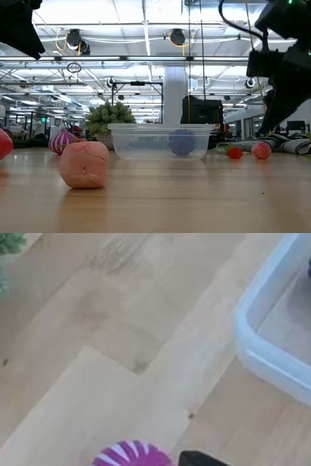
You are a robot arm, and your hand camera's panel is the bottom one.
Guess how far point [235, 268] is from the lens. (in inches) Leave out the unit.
16.6
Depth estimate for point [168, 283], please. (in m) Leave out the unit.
0.403
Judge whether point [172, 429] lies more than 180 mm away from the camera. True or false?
True.
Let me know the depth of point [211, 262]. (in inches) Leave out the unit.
16.5
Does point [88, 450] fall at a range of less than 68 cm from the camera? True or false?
True.
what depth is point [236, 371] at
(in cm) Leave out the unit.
37.0
